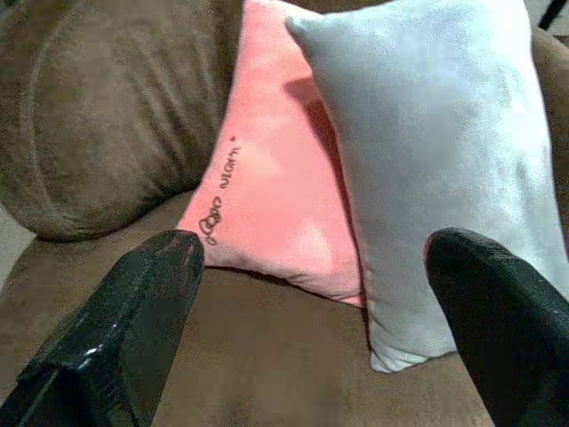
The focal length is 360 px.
(1) How far off is the spot at pixel (311, 236) from whoever took this picture (mm)? A rough figure will do.
Solution: Approx. 449 millimetres
(2) Next, the distance between the spot at pixel (311, 236) and the spot at pixel (468, 295). (Unit: mm) A rough figure will do.
Solution: Approx. 366 millimetres
(3) How much extra depth does the spot at pixel (180, 139) have over the spot at pixel (516, 183) (mm)? A rough figure will do.
Solution: Approx. 211 millimetres
(4) Which of these two is further from the camera: the spot at pixel (509, 26), the spot at pixel (286, 318)?
Solution: The spot at pixel (286, 318)
(5) What's the depth to the spot at pixel (506, 202) (mm)? A rough figure will do.
Solution: Approx. 357 millimetres
(6) How far is the spot at pixel (516, 183) from the spot at pixel (286, 318) (mm)? A rough figure will do.
Solution: Approx. 297 millimetres
